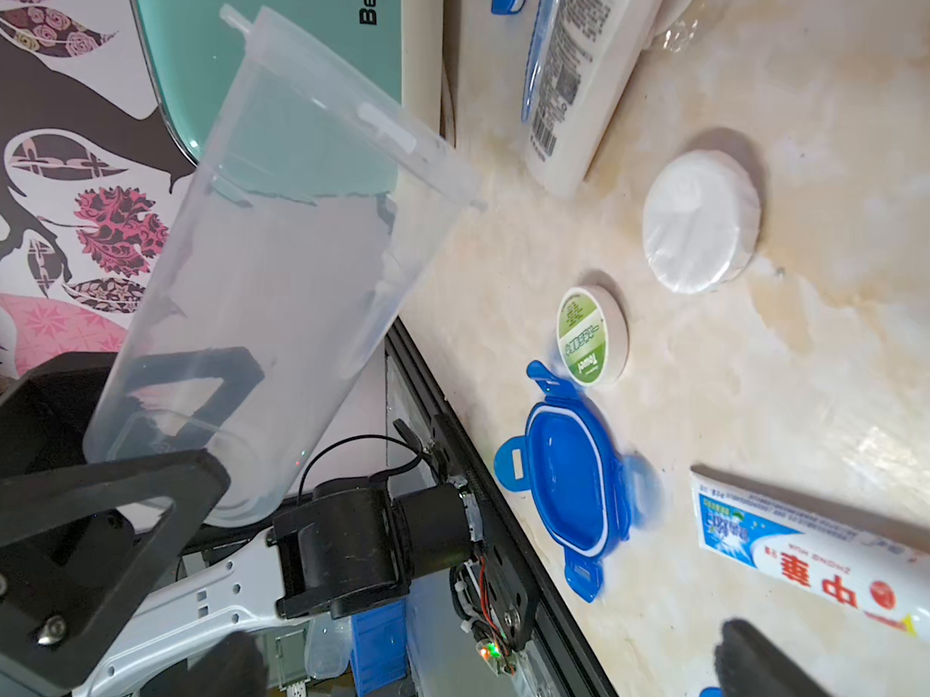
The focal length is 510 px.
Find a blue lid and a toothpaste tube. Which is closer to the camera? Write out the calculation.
Blue lid: pixel (560, 462), depth ≈ 30.1 cm
Toothpaste tube: pixel (855, 568), depth ≈ 13.5 cm
Comparison: 13.5 < 30.1
Answer: toothpaste tube
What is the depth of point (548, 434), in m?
0.308
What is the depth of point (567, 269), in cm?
27.0
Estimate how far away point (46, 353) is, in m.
0.531
